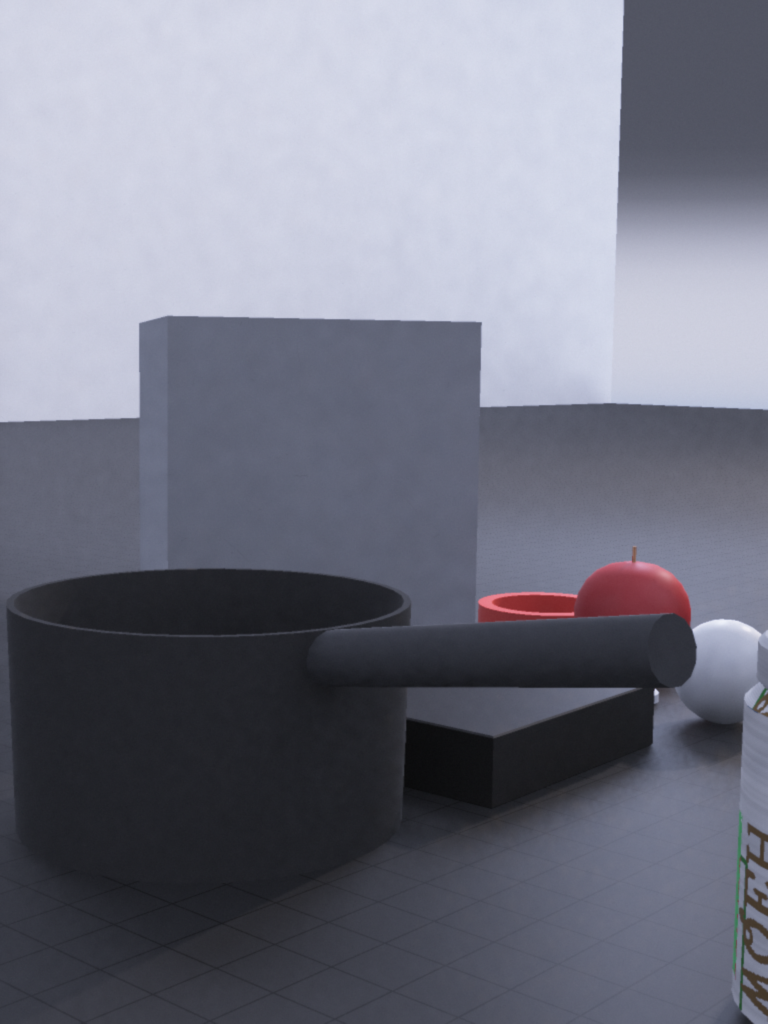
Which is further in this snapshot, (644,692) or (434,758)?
(644,692)

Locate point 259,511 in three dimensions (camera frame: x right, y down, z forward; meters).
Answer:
(-0.078, 0.000, 0.917)

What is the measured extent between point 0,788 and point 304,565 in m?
0.30

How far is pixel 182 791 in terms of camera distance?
0.54 m

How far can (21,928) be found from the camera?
50.5 cm

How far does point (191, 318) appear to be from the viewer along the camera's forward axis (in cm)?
89.4

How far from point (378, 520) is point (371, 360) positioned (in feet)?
0.34

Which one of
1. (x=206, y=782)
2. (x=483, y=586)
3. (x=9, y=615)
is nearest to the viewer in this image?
(x=206, y=782)

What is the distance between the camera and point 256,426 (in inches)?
35.84

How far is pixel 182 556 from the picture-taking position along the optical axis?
909 millimetres

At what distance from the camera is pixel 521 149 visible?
17.728ft

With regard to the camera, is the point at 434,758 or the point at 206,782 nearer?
the point at 206,782

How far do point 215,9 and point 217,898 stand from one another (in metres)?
4.07

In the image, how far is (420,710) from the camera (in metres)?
0.68

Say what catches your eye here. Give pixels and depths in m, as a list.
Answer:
- pot (257, 712): 0.545 m

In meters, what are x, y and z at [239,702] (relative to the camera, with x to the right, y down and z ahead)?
(-0.054, 0.071, 0.542)

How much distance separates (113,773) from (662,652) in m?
0.23

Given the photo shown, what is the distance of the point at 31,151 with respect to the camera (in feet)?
12.52
